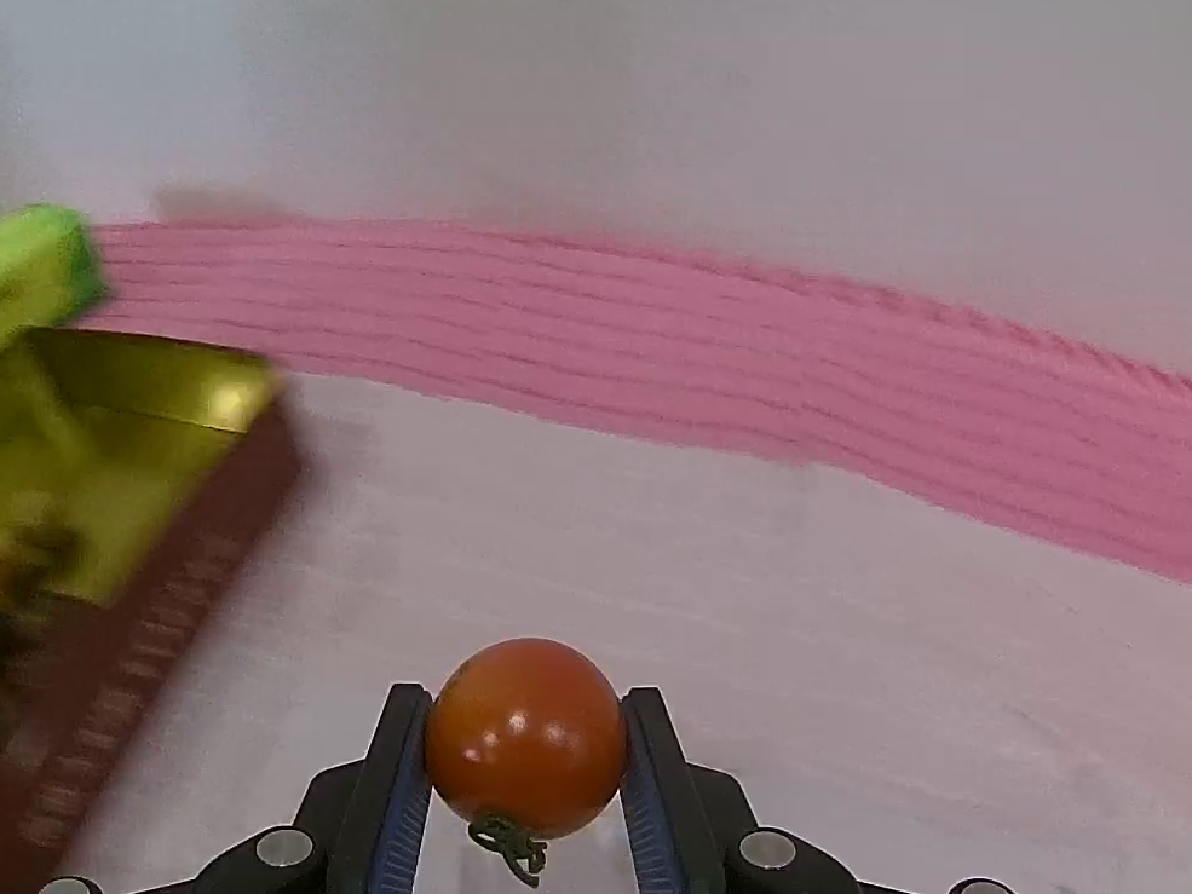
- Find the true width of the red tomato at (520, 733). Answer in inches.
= 1.2
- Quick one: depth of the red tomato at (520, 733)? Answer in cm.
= 10.1
